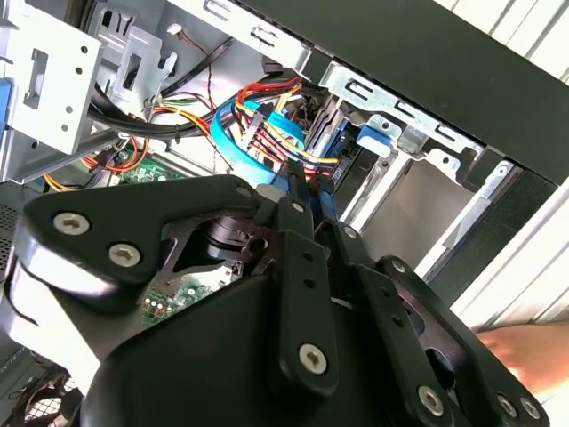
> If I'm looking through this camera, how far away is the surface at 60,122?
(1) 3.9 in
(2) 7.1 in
2
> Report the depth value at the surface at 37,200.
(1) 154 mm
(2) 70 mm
2
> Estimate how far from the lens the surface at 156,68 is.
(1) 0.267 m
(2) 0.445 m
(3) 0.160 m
1
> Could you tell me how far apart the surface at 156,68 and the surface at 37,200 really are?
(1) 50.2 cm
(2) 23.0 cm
2
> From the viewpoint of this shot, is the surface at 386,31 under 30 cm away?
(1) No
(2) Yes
2
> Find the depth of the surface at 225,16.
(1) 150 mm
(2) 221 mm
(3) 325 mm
1
